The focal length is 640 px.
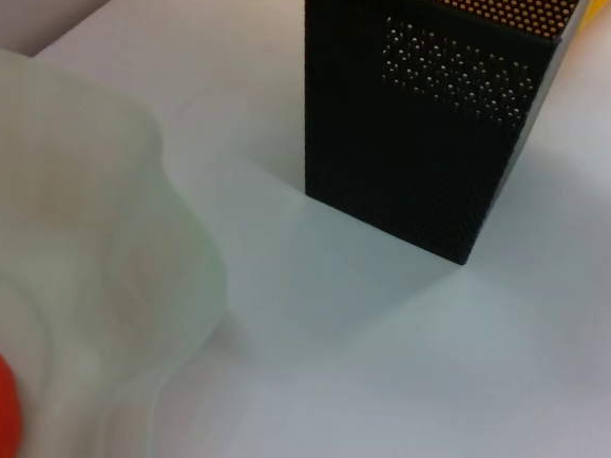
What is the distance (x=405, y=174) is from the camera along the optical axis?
0.730ft

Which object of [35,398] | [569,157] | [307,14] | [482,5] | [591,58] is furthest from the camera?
[591,58]

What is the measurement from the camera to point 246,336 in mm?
234

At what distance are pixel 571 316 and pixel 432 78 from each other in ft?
0.36

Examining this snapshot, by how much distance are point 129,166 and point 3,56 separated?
6.2 centimetres

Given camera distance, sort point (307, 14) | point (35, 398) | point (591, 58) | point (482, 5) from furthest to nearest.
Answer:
point (591, 58)
point (35, 398)
point (307, 14)
point (482, 5)

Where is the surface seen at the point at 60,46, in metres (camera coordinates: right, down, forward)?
(-0.120, -0.089, 0.318)

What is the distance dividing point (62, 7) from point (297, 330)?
0.21 metres

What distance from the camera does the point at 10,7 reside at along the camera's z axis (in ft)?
0.98

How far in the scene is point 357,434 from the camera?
8.43 inches

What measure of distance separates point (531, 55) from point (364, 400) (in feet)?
0.40

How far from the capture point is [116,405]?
211mm

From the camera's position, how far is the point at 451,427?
0.704 feet

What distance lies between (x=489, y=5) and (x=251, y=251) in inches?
5.08

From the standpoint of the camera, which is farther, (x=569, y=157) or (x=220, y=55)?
(x=220, y=55)

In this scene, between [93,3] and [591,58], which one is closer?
[591,58]

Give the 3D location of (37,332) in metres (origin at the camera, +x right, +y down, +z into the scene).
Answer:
(-0.096, 0.037, 0.234)

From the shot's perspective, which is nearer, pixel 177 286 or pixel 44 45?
pixel 177 286

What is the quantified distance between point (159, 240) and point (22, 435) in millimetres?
78

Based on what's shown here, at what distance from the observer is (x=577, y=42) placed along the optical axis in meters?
0.31

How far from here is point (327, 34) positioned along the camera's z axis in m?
0.19

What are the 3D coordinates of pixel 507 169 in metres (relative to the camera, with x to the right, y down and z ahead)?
(0.066, -0.019, 0.210)

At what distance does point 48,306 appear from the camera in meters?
0.24
